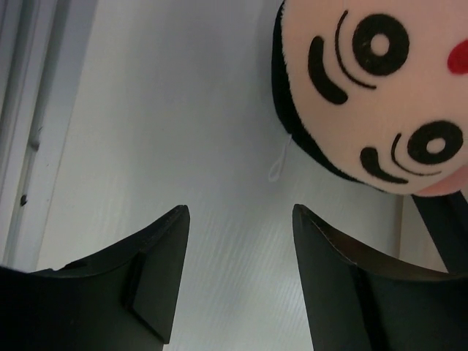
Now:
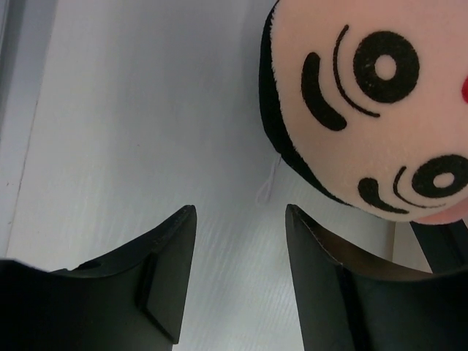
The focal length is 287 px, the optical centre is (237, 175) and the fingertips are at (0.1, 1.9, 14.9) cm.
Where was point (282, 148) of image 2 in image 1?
[292, 128]
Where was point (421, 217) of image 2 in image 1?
[421, 189]
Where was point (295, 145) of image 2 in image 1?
[304, 123]
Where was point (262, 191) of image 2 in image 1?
[274, 167]
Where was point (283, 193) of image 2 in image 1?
[293, 176]
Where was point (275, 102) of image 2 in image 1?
[285, 83]
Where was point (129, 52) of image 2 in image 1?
[157, 46]
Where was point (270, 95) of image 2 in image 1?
[281, 78]
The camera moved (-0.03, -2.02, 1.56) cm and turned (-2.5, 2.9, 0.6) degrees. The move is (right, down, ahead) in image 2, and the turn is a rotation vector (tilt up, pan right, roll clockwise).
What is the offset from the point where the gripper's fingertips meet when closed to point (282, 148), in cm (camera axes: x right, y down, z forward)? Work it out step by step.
In image 1: (292, 128)
Lens distortion: small
Without the rotation = (292, 128) rotated by (2.5, -2.9, -0.6) degrees = (277, 115)
Parallax in y = 115 − 148 = -33 px
Pixels from centre = 115 − 175 = -60 px
Depth = (focal length × move down − pixels from centre × move ahead) / parallax = (287 × (-2.02) − (-60) × 1.56) / (-33) = (-579.74 − (-93.6)) / (-33) = -486.14 / (-33) = 14.7 cm
Right of the camera = (x − centre x) × depth / focal length = (282 − 237) × 14.7 / 287 = 2.3 cm
Down from the camera = (y − centre y) × depth / focal length = (148 − 175) × 14.7 / 287 = -1.4 cm
From the fingertips = (right, down, depth) − fingertips = (2.3, -1.4, 14.7) − (0.1, 1.9, 14.9) = (2.2, -3.3, -0.2) cm
Would the fingertips close on that exact spot? no
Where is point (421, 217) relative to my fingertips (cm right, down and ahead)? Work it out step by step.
In image 1: (421, 189)
Lens distortion: small
Without the rotation = (421, 189) rotated by (2.5, -2.9, -0.6) degrees = (401, 174)
Parallax in y = 174 − 217 = -43 px
Pixels from centre = 174 − 175 = -1 px
Depth = (focal length × move down − pixels from centre × move ahead) / parallax = (287 × (-2.02) − (-1) × 1.56) / (-43) = (-579.74 − (-1.56)) / (-43) = -578.18 / (-43) = 13.4 cm
Right of the camera = (x − centre x) × depth / focal length = (421 − 237) × 13.4 / 287 = 8.6 cm
Down from the camera = (y − centre y) × depth / focal length = (217 − 175) × 13.4 / 287 = 2.0 cm
From the fingertips = (right, down, depth) − fingertips = (8.6, 2.0, 13.4) − (0.1, 1.9, 14.9) = (8.5, 0.1, -1.5) cm
Would the fingertips close on that exact spot? no
